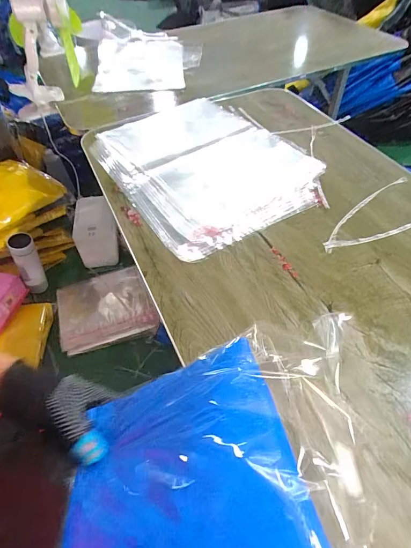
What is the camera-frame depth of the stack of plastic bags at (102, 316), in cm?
99.8
